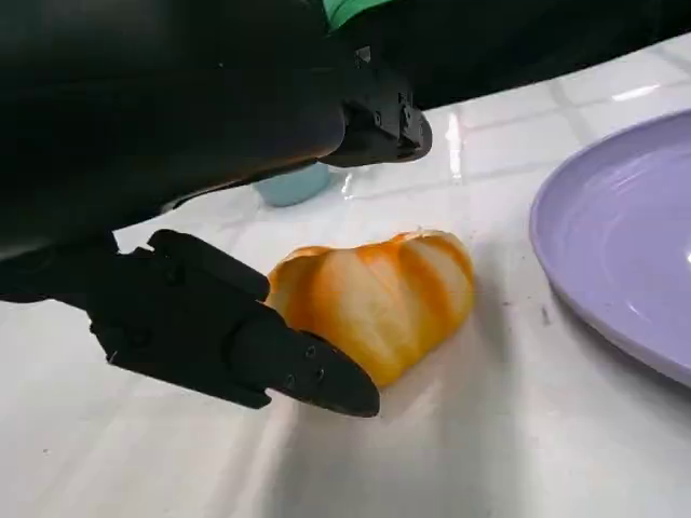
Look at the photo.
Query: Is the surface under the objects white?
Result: Yes, the surface is white.
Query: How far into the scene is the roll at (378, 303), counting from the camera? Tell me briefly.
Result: About 167 millimeters.
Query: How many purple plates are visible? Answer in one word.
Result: One
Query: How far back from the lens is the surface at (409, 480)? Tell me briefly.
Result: 144 millimeters or so.
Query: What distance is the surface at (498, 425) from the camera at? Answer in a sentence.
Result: That's 150 millimeters.
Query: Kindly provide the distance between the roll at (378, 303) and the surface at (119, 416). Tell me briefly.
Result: Close to 155 millimeters.
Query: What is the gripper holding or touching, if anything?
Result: The gripper's lower finger is at the edge of an orange-and-cream striped bread roll, but it isn't clearly gripping it.
